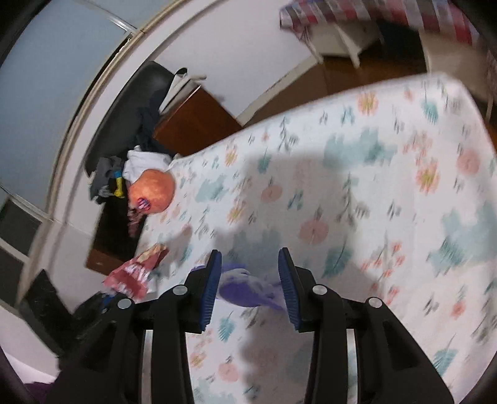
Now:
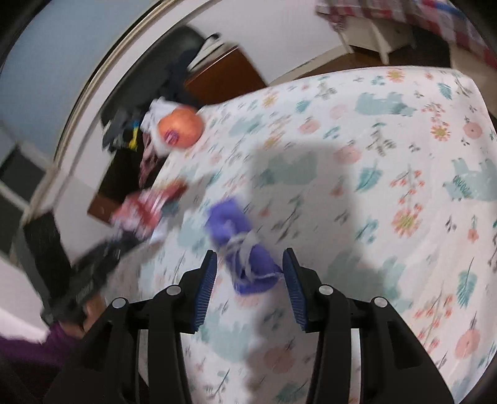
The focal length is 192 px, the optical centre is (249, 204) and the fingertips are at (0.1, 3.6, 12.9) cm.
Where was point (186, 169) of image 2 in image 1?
[163, 236]
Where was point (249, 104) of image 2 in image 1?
[212, 162]
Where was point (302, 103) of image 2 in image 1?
[262, 161]
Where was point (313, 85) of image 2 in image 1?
[275, 133]
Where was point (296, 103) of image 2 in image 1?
[257, 161]
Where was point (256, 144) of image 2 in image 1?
[221, 215]
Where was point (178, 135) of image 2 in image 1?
[150, 202]
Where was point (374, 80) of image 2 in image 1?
[342, 115]
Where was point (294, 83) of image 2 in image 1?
[255, 131]
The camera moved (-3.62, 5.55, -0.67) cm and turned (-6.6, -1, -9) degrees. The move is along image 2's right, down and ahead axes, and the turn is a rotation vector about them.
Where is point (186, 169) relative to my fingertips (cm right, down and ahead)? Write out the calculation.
In image 1: (163, 236)
Lens distortion: too large to triangulate
Estimated depth ≈ 30.3 cm
Right of the camera ≈ -10.5 cm
Down from the camera ≈ -5.9 cm
Offset = (right, down, depth) − fingertips = (-10.5, -5.9, 30.3) − (0.1, 3.6, 12.9) = (-10.6, -9.5, 17.4) cm
Is that point where the fingertips would close? no
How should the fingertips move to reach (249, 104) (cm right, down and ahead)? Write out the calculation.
In image 1: (212, 162)
Lens distortion: too large to triangulate
Estimated depth ≈ 26.9 cm
Right of the camera ≈ 0.0 cm
Down from the camera ≈ -15.5 cm
Offset = (right, down, depth) − fingertips = (0.0, -15.5, 26.9) − (0.1, 3.6, 12.9) = (-0.1, -19.1, 14.0) cm
Is that point where the fingertips would close? no
